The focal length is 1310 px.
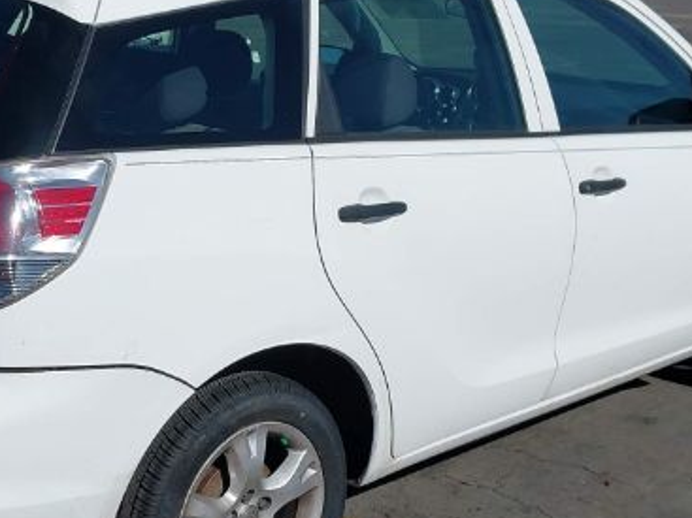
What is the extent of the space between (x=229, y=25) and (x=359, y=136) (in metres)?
0.46

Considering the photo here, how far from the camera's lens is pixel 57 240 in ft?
9.44

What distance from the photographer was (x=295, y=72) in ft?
11.4

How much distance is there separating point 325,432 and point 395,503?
1.01m

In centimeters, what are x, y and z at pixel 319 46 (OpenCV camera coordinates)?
(-7, -57, 354)

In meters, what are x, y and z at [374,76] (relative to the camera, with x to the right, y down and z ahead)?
(0.08, -0.51, 3.70)

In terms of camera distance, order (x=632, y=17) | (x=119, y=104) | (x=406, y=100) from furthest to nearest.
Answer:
(x=632, y=17)
(x=406, y=100)
(x=119, y=104)

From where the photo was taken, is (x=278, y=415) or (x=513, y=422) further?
(x=513, y=422)

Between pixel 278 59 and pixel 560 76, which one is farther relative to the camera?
pixel 560 76

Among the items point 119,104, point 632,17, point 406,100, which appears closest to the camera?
point 119,104

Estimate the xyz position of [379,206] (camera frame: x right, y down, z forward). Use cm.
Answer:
(9, -14, 350)

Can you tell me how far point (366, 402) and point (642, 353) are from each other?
140 cm

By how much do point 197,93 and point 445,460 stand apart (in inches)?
79.3

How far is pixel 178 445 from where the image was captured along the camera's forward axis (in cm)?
309

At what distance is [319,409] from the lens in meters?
3.45

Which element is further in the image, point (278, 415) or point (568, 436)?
point (568, 436)

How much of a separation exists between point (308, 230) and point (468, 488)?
1566mm

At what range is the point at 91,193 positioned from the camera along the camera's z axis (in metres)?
2.94

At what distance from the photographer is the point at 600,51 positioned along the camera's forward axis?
4624 millimetres

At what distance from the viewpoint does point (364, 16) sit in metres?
3.77

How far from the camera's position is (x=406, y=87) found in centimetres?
377

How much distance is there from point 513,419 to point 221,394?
134 centimetres

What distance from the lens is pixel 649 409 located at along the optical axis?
5.39 m
